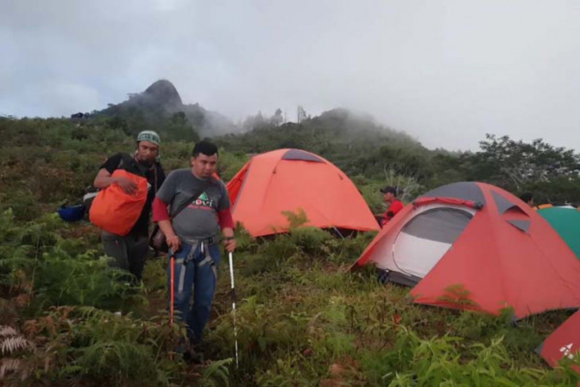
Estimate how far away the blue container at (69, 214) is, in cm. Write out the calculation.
Edge pixels: (58, 214), (85, 212)
Physical size ~ 26.0 cm
Size in the image = sqrt((85 - 58)**2 + (214 - 212)**2) = 27 px
Focal length ~ 440 px
Distance from the camera = focal length * physical size / size in the image = 440 * 26.0 / 27 = 423.7 cm
